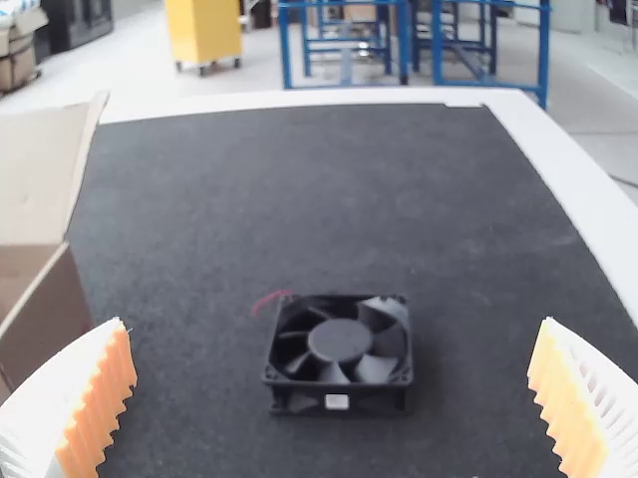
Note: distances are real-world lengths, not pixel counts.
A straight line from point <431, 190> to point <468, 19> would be 567.4 cm long.
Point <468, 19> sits 549.0 cm from the camera.
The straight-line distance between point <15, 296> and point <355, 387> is 31.2 cm.
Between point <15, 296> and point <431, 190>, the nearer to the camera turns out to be point <15, 296>.
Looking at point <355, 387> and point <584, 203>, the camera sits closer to point <355, 387>.
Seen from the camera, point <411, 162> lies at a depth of 71.3 cm.
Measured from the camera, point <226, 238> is 55.7 cm away.
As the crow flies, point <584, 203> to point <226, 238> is 41.7 cm.
